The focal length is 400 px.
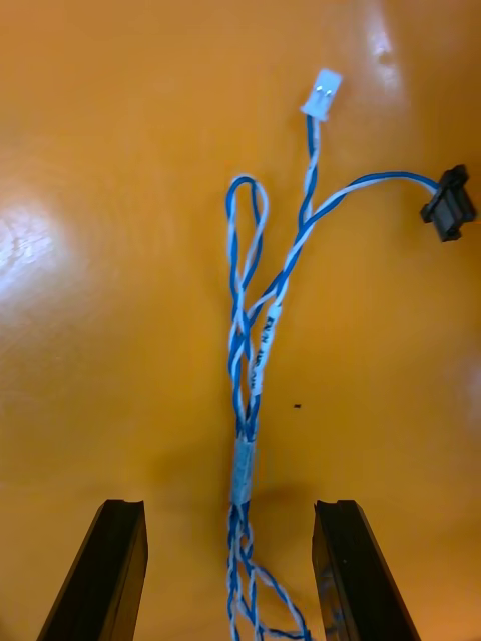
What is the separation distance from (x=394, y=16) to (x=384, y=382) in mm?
82

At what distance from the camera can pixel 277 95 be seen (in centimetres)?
8.3

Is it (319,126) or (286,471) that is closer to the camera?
(319,126)

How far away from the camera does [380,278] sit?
0.095 metres

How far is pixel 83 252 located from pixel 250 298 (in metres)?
0.041

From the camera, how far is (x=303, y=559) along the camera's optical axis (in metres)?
0.121

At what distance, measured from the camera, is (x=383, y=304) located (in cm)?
9.7

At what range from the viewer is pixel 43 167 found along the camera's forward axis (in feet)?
0.290

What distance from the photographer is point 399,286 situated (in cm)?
9.6

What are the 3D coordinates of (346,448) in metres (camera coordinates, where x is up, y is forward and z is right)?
(-0.035, 0.109, 0.032)

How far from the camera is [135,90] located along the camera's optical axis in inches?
3.28

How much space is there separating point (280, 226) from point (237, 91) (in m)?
0.030

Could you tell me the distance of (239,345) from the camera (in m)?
0.098

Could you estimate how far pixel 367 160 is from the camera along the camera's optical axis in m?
0.087

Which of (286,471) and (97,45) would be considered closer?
(97,45)

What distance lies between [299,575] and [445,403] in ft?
0.233

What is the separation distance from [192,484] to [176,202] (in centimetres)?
7.7

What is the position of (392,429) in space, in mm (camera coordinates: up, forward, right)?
(-30, 107, 44)

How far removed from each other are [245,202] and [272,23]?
0.036m

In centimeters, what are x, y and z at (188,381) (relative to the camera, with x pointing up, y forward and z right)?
(-1.6, 10.3, -1.1)

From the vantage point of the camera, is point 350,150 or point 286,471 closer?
point 350,150
